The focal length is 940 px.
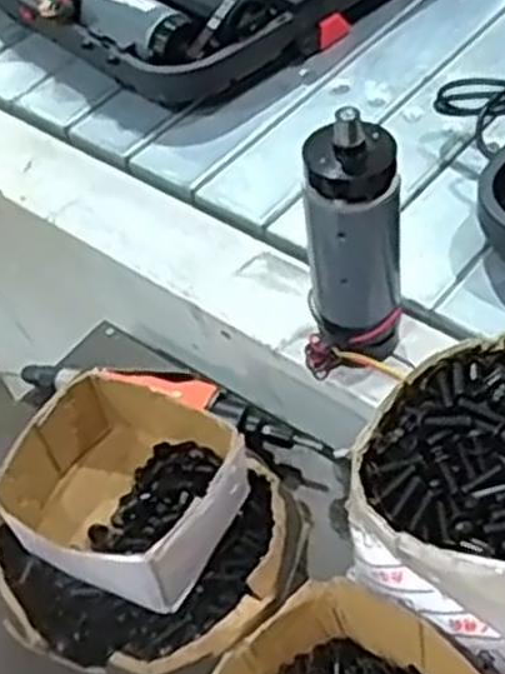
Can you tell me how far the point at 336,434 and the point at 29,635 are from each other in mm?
318

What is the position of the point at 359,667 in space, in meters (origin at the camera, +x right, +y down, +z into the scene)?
(0.068, 0.210, 0.593)

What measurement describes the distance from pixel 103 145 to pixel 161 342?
0.237 metres

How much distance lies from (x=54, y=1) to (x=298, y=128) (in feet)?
1.094

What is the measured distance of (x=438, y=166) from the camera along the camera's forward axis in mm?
949

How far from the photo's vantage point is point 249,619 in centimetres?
66.6

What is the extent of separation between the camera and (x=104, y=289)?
99.9cm

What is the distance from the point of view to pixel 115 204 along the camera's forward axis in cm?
98.6

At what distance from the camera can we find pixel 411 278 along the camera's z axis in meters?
0.884

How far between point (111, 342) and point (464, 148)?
410mm

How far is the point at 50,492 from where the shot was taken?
0.752 m

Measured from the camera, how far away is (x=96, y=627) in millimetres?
698

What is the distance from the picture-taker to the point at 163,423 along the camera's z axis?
0.757m

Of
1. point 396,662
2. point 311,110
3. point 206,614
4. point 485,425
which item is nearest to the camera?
point 485,425

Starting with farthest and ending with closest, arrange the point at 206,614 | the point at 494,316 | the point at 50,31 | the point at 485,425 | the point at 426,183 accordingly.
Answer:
the point at 50,31 → the point at 426,183 → the point at 494,316 → the point at 206,614 → the point at 485,425

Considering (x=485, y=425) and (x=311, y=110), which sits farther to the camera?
(x=311, y=110)

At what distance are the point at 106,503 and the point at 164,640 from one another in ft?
0.385

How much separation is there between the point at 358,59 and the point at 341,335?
0.452 m

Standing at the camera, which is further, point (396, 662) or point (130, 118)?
point (130, 118)

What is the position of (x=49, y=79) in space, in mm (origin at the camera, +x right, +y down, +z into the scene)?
(-246, -312, 1151)

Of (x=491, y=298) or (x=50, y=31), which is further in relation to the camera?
(x=50, y=31)

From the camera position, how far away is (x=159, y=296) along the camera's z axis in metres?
0.922

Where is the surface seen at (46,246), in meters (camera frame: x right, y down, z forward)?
(-0.221, -0.097, 1.023)
